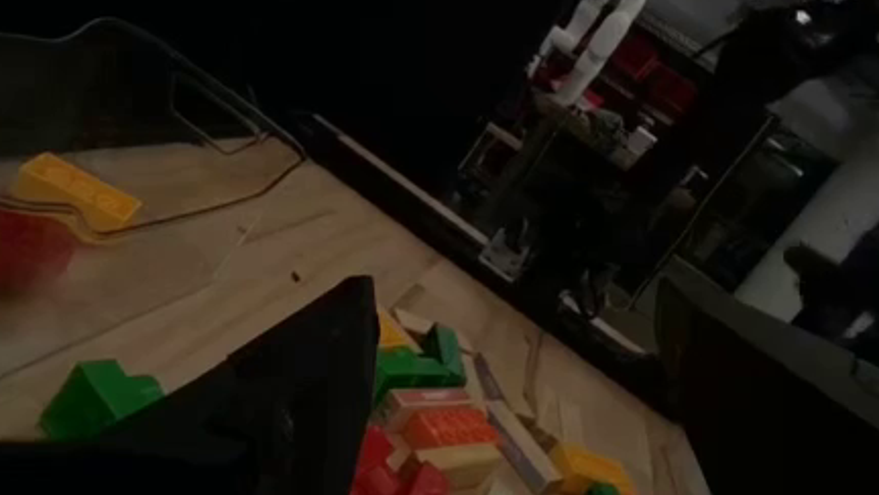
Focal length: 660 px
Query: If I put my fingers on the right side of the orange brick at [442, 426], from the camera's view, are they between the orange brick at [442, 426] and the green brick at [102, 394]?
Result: No.
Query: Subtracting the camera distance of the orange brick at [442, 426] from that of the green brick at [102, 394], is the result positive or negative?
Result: Negative.
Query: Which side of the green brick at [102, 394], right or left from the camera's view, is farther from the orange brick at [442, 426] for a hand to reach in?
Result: Left.
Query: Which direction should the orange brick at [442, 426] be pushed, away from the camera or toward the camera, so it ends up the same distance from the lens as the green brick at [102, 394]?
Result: Toward the camera.
